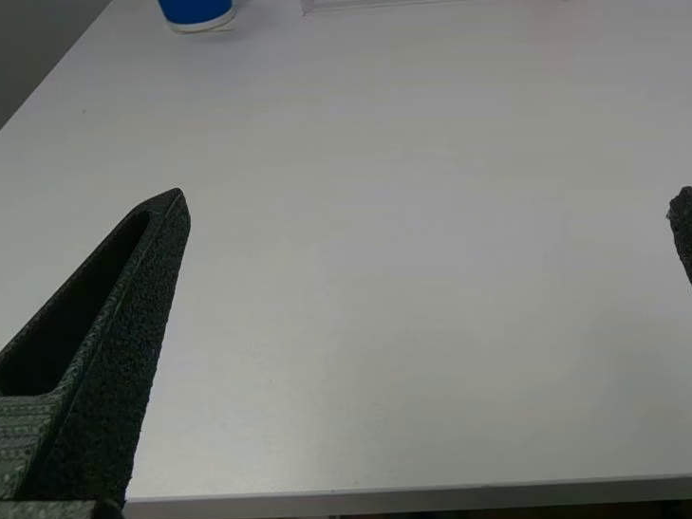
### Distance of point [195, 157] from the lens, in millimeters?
Approximately 386 mm.

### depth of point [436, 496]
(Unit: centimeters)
Approximately 22.0 cm.

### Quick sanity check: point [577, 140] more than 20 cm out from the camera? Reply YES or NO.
YES.

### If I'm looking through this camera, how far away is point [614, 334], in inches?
Approximately 9.9 in.

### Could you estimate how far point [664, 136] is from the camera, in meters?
Approximately 0.343 m.

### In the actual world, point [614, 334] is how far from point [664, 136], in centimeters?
Approximately 15.8 cm.

